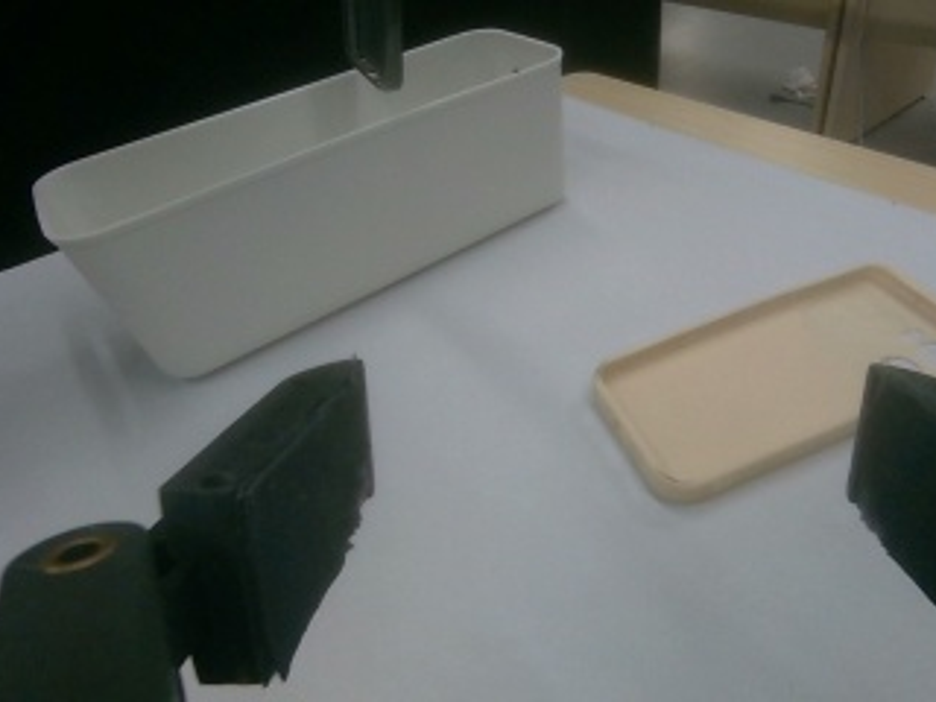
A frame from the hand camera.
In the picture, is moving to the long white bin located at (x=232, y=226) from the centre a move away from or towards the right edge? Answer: away from
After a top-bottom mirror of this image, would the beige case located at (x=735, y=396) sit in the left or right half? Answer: right
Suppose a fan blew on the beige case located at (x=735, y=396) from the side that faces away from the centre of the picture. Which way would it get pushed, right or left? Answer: left
